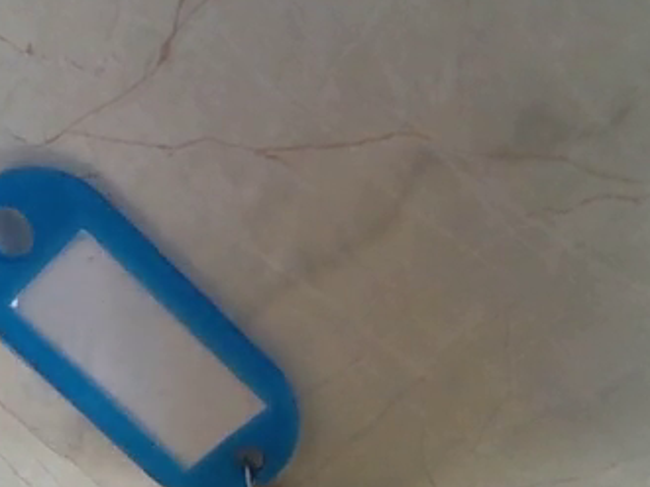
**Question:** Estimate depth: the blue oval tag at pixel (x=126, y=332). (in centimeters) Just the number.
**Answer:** 8.9

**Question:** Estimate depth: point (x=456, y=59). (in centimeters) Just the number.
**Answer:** 7.0

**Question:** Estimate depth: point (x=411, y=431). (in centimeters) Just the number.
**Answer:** 8.9

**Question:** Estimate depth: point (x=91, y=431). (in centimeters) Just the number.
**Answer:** 9.8

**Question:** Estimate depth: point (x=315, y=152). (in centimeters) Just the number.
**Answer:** 7.7

